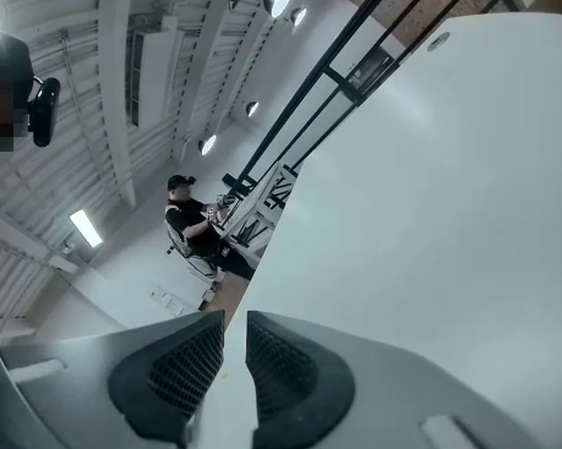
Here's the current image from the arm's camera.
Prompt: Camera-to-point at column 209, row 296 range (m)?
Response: Seen from the camera, the point at column 209, row 296 lies at a depth of 3.32 metres.

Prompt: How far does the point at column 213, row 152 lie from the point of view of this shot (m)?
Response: The estimated depth of the point at column 213, row 152 from the camera is 4.60 metres.

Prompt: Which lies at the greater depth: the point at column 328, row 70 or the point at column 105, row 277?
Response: In this photo, of the point at column 328, row 70 and the point at column 105, row 277, the more distant one is the point at column 105, row 277.

